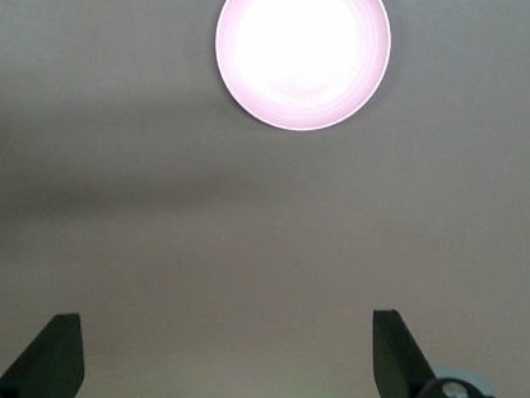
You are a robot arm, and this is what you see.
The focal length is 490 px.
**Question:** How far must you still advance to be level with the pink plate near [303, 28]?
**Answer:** 16.4 in.

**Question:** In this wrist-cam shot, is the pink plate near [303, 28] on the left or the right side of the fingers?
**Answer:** Right.

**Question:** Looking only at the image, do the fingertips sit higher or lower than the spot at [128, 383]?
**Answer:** Higher.

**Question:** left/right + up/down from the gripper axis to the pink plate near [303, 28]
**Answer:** Right: 2.5 in; up: 5.5 in.

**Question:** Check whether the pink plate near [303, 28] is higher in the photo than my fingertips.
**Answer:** Yes.

